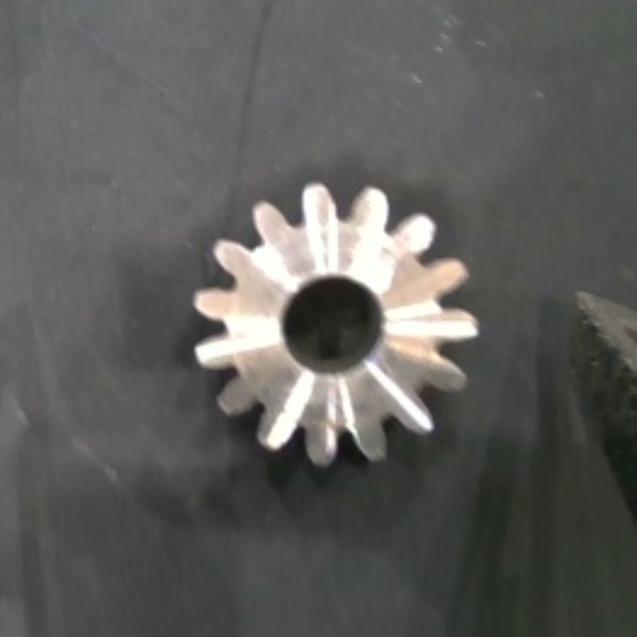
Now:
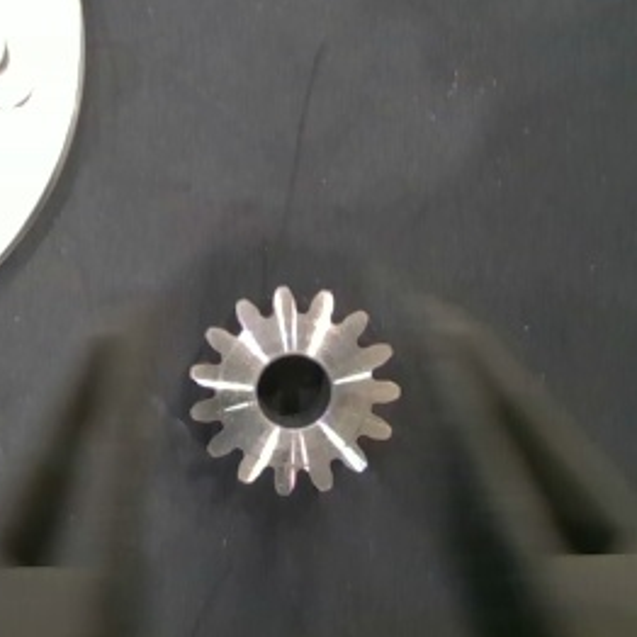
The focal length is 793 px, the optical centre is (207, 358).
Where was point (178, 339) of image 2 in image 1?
[105, 362]
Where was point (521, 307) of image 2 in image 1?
[534, 324]
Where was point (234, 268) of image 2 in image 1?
[167, 280]
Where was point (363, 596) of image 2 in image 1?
out of view
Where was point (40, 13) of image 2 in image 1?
out of view
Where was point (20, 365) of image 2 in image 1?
out of view
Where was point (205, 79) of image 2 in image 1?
[125, 40]
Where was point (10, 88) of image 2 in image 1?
out of view
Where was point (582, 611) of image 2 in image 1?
on the gripper
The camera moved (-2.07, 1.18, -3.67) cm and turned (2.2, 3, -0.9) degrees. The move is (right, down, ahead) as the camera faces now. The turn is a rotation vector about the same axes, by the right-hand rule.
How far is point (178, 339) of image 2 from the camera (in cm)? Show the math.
Match in image 1: (105, 362)
Lens distortion: small
Without the rotation = (105, 362) rotated by (-2.2, -3, 0.9) degrees = (62, 391)
Disparity in x = 62 - 178 = -116 px
Pixels from centre = 62 - 207 = -145 px
Depth = (focal length * move right - pixels from centre * move ahead) / disparity = (793 * (-2.07) - (-145) * (-3.67)) / (-116) = (-1641.51 - 532.15) / (-116) = -2173.66 / (-116) = 18.7 cm
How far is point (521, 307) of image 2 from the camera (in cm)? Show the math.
Match in image 1: (534, 324)
Lens distortion: small
Without the rotation = (534, 324) rotated by (-2.2, -3, 0.9) degrees = (486, 360)
Disparity in y = 360 - 307 = 53 px
Pixels from centre = 360 - 358 = 2 px
Depth = (focal length * move down - pixels from centre * move ahead) / disparity = (793 * 1.18 - 2 * (-3.67)) / 53 = (935.74 - (-7.34)) / 53 = 943.08 / 53 = 17.8 cm
